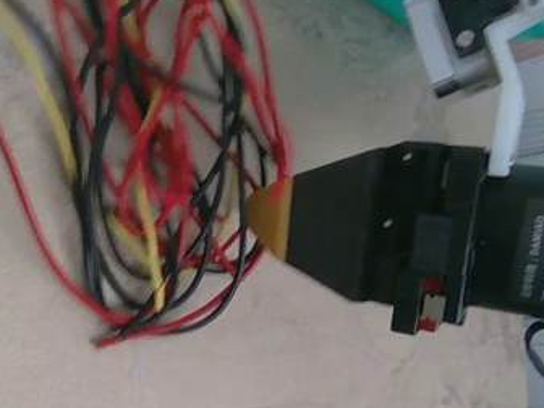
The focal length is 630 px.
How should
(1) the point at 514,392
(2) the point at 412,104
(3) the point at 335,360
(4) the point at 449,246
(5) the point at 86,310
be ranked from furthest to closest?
(1) the point at 514,392, (2) the point at 412,104, (3) the point at 335,360, (5) the point at 86,310, (4) the point at 449,246

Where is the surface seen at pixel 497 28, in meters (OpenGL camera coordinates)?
(0.077, 0.060, -0.239)

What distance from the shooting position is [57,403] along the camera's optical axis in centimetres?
22.8

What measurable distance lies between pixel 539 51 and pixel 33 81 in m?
0.67

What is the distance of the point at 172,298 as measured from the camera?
10.88 inches

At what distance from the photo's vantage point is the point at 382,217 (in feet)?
0.82

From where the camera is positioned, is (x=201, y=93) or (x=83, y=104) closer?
(x=83, y=104)

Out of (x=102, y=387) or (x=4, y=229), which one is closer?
(x=4, y=229)

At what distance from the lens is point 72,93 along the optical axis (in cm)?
25.3

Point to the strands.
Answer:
[149,130]

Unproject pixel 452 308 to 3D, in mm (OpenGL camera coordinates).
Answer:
(61, -36, -223)

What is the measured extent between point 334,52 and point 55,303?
0.27m

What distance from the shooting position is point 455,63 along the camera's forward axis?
9.61 inches

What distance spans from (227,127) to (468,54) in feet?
0.37

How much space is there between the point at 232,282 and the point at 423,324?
3.94 inches

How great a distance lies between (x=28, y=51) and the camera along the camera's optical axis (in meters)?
0.24

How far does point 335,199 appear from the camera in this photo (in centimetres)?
25.1

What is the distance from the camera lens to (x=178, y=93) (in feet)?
0.93
